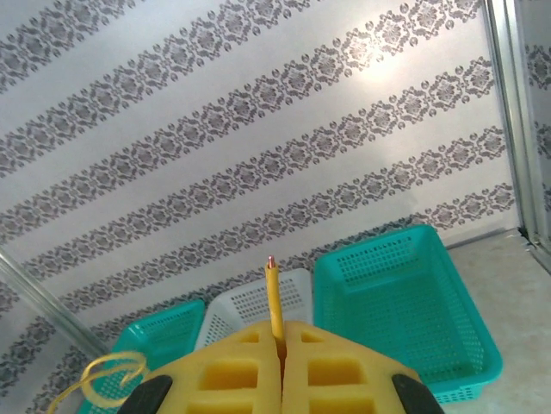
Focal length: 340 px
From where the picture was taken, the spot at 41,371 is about 881mm away.
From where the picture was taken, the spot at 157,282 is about 903mm away.
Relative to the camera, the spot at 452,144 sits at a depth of 665mm.
